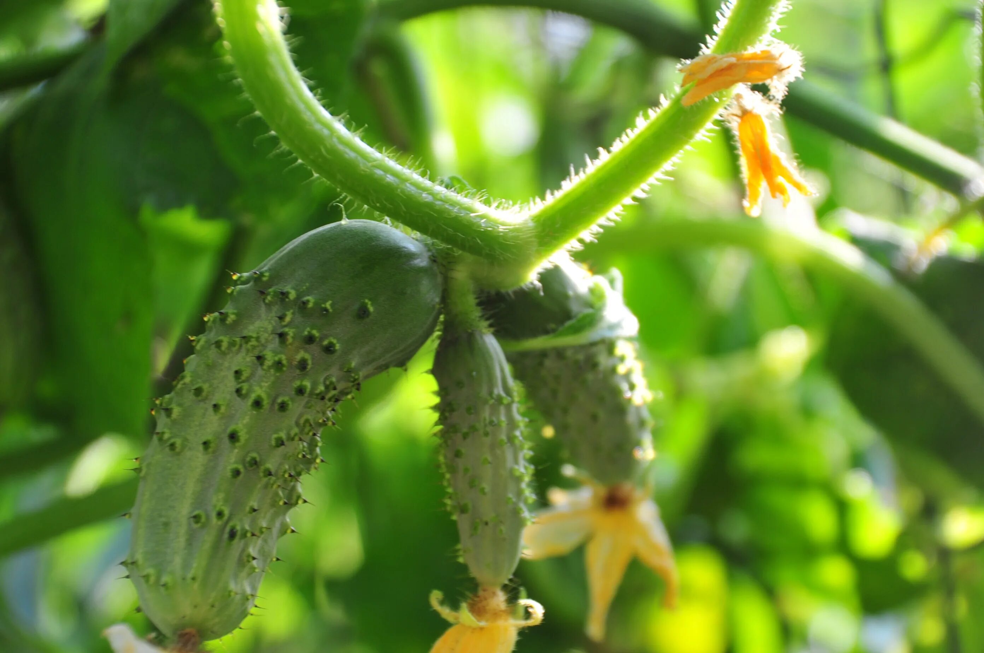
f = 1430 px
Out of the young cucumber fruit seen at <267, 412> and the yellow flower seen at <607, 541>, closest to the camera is the young cucumber fruit.
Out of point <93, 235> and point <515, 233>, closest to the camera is point <515, 233>.
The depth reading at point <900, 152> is fourteen inches.
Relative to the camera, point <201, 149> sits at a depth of thirteen inches.
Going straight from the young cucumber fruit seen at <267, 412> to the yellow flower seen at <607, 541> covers three inches.
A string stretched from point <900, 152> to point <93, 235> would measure eight inches.
